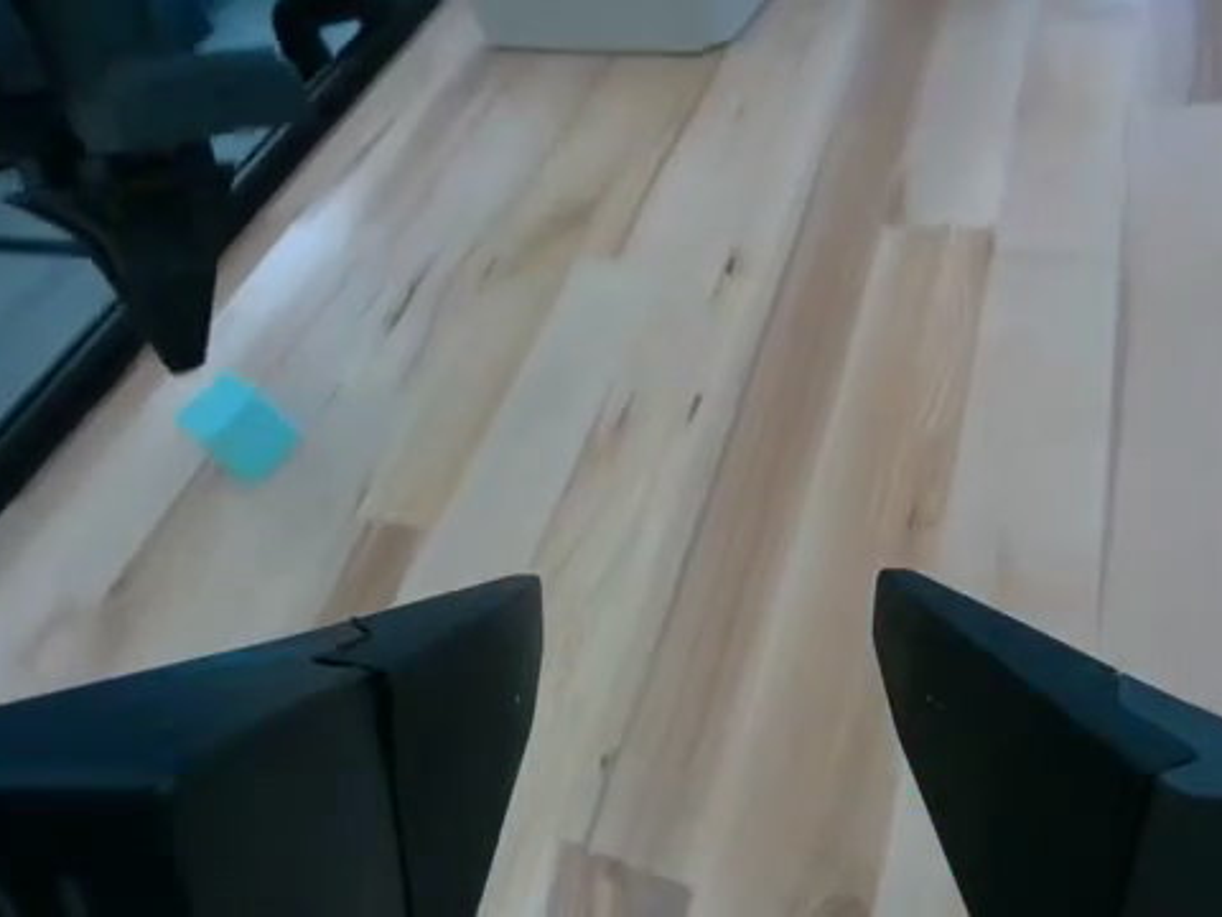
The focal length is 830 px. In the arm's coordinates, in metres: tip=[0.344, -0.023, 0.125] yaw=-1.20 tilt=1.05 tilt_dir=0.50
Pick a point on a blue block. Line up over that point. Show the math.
Blue block: pixel (232, 421)
Where the gripper would land: (787, 867)
Gap right in the picture ≈ -0.200 m
Gap up in the picture ≈ 0.169 m
Picture right, in the arm's axes = (cos(yaw), sin(yaw)) = (cos(-1.20), sin(-1.20)) = (0.362, -0.932)
Picture up, in the arm's axes = (-sin(yaw), cos(yaw)) = (0.932, 0.362)
Move = gap right · picture right + gap up · picture up = -0.200 · (0.362, -0.932) + 0.169 · (0.932, 0.362) = (0.085, 0.248) m
New position = tip + move = (0.344, -0.023) + (0.085, 0.248) = (0.429, 0.225) m
Distance to move = √(0.085² + 0.248²) = 0.262 m
Already lined up (within 0.02 m)? 0.262 ≥ 0.02, so no
